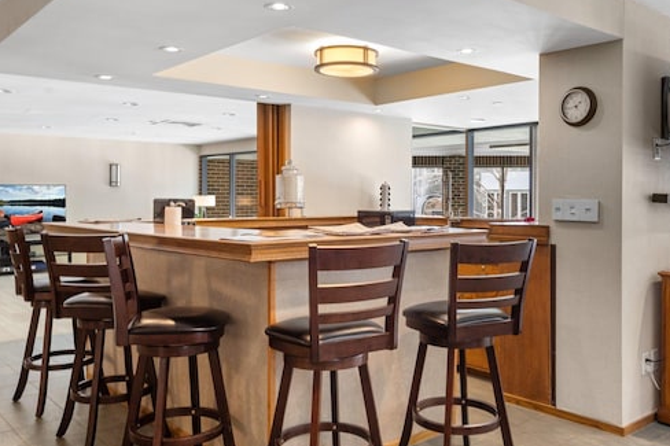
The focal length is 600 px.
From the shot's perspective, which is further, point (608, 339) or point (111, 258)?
point (608, 339)

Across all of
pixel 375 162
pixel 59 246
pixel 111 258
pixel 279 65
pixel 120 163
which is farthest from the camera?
pixel 120 163

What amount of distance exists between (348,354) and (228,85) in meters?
3.50

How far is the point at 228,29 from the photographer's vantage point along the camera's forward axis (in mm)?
3154

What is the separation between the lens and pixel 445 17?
288 centimetres

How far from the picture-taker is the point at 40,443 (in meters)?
3.05

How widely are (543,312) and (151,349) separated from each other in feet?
7.34

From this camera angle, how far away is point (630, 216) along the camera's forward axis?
3.16m

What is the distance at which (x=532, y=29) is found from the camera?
3.01 meters

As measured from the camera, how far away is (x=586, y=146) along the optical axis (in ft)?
10.7

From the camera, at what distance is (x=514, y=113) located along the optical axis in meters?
6.32

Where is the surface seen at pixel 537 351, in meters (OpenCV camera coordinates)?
(1.20, 0.77, 3.52)

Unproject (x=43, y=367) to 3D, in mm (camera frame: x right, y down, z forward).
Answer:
(-1585, 784, 3405)

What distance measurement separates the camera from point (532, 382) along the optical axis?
3547 millimetres

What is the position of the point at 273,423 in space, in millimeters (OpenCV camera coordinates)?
(-225, 746, 2277)

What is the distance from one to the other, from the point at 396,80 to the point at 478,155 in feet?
7.87

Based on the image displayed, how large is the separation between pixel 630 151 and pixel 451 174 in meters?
4.88

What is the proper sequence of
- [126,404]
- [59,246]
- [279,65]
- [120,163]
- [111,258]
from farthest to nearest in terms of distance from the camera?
1. [120,163]
2. [279,65]
3. [126,404]
4. [59,246]
5. [111,258]

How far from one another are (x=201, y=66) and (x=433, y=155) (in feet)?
13.6

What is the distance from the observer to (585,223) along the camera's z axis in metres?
3.29

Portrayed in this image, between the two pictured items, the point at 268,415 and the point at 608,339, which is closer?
the point at 268,415

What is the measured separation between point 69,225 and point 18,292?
1.61 ft

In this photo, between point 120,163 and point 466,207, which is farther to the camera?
point 120,163
